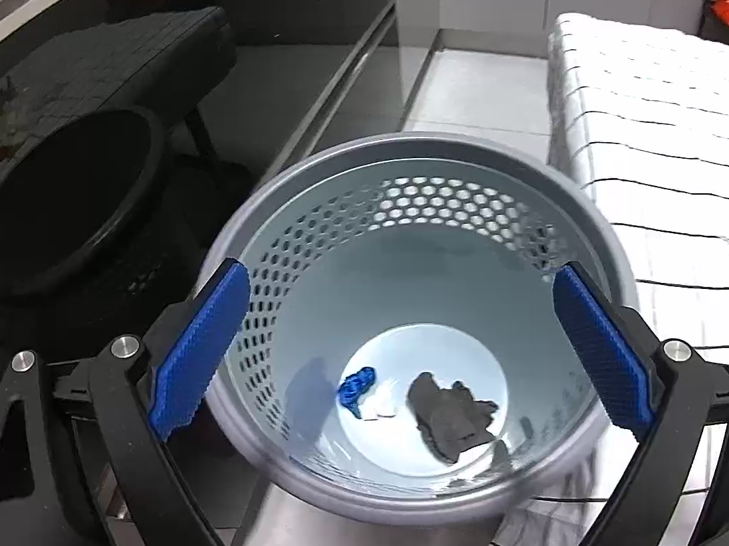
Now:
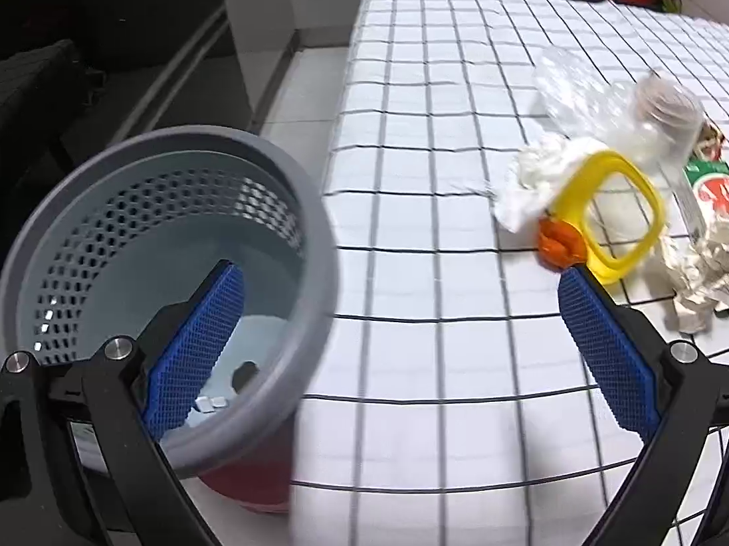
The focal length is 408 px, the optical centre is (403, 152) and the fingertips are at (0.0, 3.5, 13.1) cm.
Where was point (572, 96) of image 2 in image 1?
out of view
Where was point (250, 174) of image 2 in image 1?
[515, 193]
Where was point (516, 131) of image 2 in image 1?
out of view
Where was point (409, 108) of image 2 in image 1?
[645, 145]
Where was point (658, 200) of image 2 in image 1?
out of view
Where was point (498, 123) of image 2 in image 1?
[718, 172]
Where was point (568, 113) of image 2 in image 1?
out of view
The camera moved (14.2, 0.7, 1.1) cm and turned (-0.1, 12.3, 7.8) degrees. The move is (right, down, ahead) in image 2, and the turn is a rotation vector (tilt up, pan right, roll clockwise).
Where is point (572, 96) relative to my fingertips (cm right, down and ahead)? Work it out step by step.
Same point in image 1: out of view, so can't triangulate
Depth by eye ≈ 31.4 cm
Right of the camera ≈ 14.0 cm
Down from the camera ≈ -4.6 cm
Offset = (right, down, depth) - fingertips = (14.0, -4.6, 31.4) - (0.0, 3.5, 13.1) = (14.0, -8.1, 18.3) cm
Between the fingers? no
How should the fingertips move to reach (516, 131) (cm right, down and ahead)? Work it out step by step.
Same point in image 1: out of view, so can't triangulate
Depth by eye ≈ 33.3 cm
Right of the camera ≈ 9.5 cm
Down from the camera ≈ -1.8 cm
Offset = (right, down, depth) - fingertips = (9.5, -1.8, 33.3) - (0.0, 3.5, 13.1) = (9.5, -5.3, 20.2) cm
Between the fingers? no
